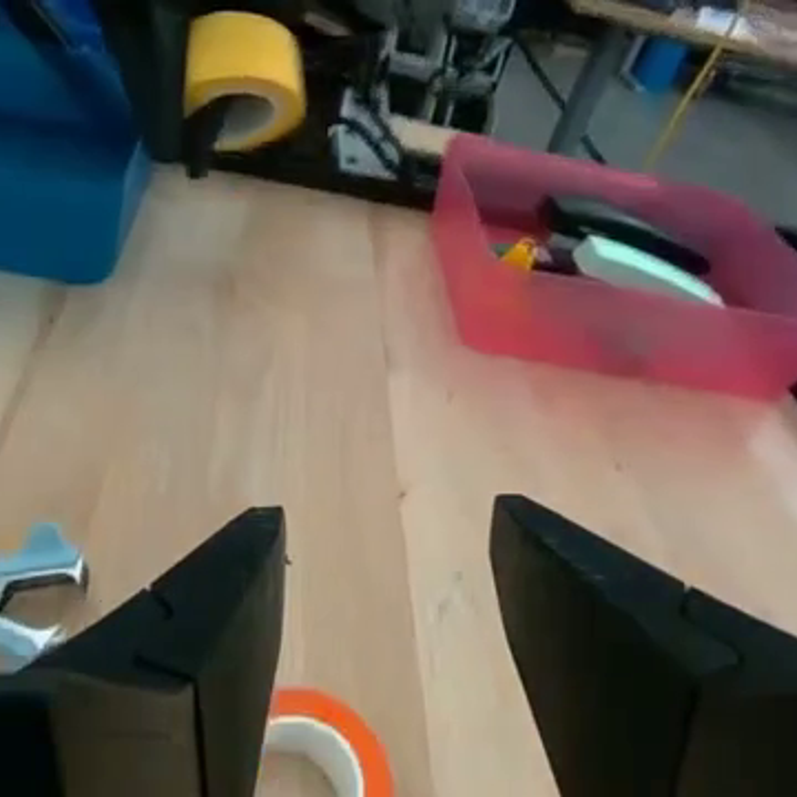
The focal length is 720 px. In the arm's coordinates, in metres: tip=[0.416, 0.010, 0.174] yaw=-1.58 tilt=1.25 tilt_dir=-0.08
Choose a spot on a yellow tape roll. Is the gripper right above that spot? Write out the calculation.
Yellow tape roll: pixel (244, 80)
Going straight down, the gripper lands: below the picture
Offset right in the picture ≈ -0.038 m
Offset up in the picture ≈ 0.201 m
Picture right, in the arm's axes = (cos(yaw), sin(yaw)) = (cos(-1.58), sin(-1.58)) = (-0.009, -1.000)
Picture up, in the arm's axes = (-sin(yaw), cos(yaw)) = (1.000, -0.009)
Move = offset right × picture right + offset up × picture up = -0.038 × (-0.009, -1.000) + 0.201 × (1.000, -0.009) = (0.201, 0.036) m
Target = tip + move = (0.416, 0.010) + (0.201, 0.036) = (0.617, 0.046) m
Length of the move = √(0.201² + 0.036²) = 0.204 m
Lined up (within 0.02 m)? 0.204 ≥ 0.02, so no
